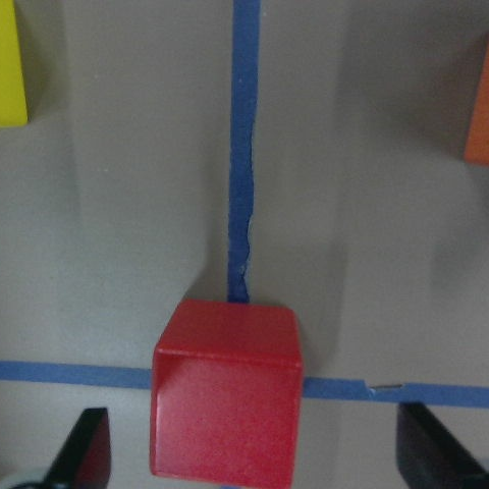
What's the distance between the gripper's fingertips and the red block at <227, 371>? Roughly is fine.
19 mm
